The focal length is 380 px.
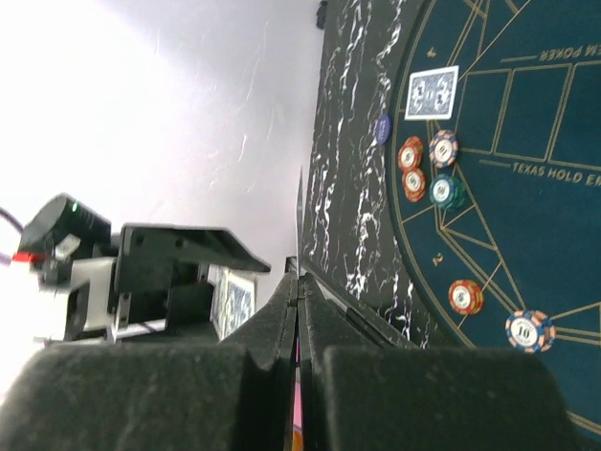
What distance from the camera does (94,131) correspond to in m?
0.710

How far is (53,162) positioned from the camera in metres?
0.698

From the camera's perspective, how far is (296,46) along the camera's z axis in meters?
0.812

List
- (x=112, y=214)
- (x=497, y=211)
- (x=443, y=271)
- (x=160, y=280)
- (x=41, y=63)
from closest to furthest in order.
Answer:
(x=160, y=280) < (x=497, y=211) < (x=443, y=271) < (x=41, y=63) < (x=112, y=214)

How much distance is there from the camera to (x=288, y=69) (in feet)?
2.690

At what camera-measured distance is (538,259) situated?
37.2 cm

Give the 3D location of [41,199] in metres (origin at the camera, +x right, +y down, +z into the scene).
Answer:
(-0.491, -0.049, 0.708)

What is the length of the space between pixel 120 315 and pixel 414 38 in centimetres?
51.2

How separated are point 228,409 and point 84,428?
0.037ft

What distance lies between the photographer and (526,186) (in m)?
0.382

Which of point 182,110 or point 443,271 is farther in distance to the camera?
point 182,110

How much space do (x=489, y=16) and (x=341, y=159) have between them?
13.83 inches

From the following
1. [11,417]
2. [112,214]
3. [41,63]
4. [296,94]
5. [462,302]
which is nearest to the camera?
[11,417]

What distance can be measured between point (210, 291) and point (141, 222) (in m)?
0.483

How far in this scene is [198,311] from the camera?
375mm

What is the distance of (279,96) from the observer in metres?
0.830

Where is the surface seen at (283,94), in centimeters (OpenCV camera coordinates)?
(-3.7, -28.9, 83.1)

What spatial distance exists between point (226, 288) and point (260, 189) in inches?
22.52

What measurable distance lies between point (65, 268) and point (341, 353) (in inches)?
12.54

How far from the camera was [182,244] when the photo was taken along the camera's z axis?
12.81 inches

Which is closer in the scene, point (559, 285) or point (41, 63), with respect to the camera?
point (559, 285)

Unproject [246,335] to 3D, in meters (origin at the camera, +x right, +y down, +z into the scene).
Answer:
(-0.012, 0.025, 0.084)
